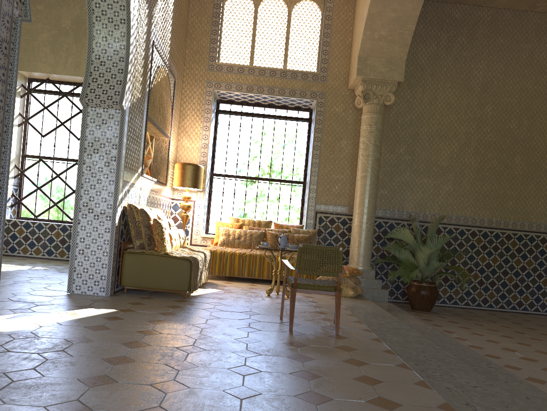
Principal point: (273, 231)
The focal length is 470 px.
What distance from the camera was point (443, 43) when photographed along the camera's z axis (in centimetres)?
1303

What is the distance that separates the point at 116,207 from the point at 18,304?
209cm

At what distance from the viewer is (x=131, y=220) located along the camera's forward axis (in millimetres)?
8481

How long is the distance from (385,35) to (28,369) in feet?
35.0

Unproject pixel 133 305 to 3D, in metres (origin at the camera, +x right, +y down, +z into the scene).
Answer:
(-2.17, 1.14, 7.35)

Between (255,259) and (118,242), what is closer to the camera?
(118,242)

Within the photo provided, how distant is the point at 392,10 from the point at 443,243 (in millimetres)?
5612

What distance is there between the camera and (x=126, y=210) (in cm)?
852

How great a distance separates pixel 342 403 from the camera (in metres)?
3.88

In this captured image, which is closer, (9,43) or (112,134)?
(9,43)

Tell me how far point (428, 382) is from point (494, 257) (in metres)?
9.67

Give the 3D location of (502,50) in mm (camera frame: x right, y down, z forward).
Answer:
(6346, -5023, 13082)

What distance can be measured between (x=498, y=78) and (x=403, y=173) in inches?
146

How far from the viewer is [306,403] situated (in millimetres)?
3816

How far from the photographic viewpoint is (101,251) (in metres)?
7.85

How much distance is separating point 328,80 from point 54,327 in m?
9.94

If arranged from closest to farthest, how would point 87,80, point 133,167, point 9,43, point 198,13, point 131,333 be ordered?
point 9,43, point 131,333, point 87,80, point 133,167, point 198,13

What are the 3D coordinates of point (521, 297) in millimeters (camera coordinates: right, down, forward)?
(6909, 1830, 13170)

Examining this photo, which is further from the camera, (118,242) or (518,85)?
(518,85)

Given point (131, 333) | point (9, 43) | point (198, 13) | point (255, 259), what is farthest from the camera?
point (198, 13)

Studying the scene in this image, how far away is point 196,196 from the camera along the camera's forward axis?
12.9 m

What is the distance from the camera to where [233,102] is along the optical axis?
45.3ft

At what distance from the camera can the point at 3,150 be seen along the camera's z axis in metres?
4.36
